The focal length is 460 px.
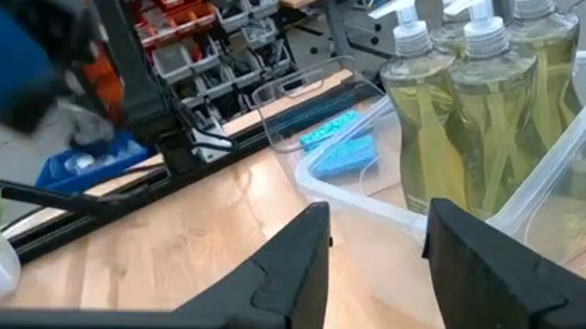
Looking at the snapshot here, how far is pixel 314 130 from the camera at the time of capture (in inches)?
30.57

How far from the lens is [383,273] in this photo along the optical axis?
0.39 meters

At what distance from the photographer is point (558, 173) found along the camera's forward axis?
0.27 m

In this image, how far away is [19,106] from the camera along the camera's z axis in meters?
0.35

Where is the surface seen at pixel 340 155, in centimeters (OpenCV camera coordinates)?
(4.3, -0.8, 40.1)

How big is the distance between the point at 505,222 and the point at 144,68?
0.58 metres

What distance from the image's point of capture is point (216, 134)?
2.767 feet

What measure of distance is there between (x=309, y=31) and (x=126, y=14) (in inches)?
140.10

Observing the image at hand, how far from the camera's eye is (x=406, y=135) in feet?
1.25

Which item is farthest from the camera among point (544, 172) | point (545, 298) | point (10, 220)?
point (10, 220)

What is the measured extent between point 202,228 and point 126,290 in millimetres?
120

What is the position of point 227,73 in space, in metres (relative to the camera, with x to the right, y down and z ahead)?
(-0.412, -0.582, 2.918)

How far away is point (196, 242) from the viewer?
622mm

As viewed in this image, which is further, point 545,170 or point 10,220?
point 10,220

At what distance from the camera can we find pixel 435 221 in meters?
0.10

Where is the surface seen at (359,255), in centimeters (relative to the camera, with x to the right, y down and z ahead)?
(6.0, 8.0, 40.2)

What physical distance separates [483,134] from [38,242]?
691 mm

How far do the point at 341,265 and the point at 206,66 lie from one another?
2.47m

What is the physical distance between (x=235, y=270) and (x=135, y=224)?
0.70 m

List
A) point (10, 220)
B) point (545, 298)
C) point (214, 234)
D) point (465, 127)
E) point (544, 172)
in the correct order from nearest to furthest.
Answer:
point (545, 298) < point (544, 172) < point (465, 127) < point (214, 234) < point (10, 220)

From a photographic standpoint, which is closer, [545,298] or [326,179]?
[545,298]

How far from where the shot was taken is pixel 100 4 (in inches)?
25.94

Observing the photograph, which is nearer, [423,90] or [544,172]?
[544,172]
